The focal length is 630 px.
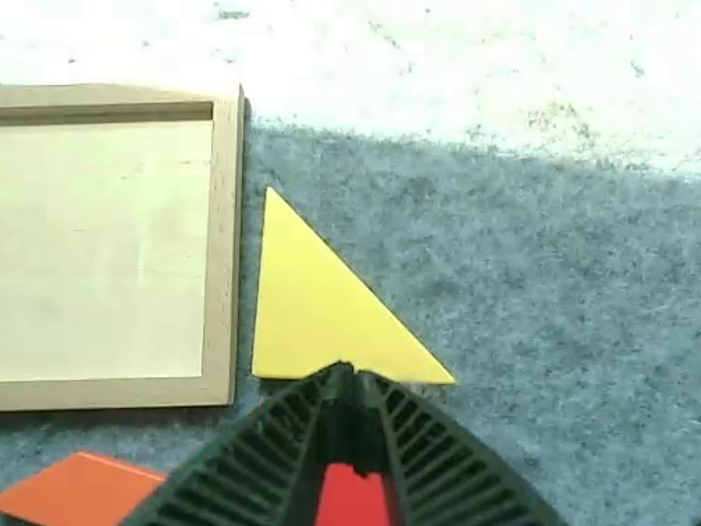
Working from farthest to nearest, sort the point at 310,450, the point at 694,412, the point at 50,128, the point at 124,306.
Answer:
the point at 50,128, the point at 124,306, the point at 694,412, the point at 310,450

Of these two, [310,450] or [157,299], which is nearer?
[310,450]

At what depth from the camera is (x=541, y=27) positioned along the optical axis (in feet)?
0.803

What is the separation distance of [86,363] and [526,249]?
15.5 centimetres

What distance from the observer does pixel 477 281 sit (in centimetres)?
21.8

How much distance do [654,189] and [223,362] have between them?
164mm

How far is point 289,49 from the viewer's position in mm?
251

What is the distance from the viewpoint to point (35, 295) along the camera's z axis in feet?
0.747

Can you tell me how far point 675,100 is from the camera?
23.1cm

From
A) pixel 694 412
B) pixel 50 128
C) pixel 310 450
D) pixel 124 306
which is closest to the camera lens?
pixel 310 450

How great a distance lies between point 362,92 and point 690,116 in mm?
125

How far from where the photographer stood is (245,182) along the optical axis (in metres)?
0.236

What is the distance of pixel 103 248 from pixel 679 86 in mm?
222

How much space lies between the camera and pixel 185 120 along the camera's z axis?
0.241 m

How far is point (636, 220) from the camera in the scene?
8.64 inches

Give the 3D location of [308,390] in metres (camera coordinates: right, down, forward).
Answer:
(-0.008, 0.024, 0.118)

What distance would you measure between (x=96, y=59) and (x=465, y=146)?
0.149 metres

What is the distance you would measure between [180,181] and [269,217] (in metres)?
0.037

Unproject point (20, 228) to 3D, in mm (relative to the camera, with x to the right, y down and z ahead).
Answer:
(-118, -12, 235)

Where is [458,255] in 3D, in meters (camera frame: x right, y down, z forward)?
(0.038, -0.003, 0.221)

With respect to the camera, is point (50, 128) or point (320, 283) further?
point (50, 128)

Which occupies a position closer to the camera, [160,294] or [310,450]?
[310,450]

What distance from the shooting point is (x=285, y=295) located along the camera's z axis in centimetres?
21.4
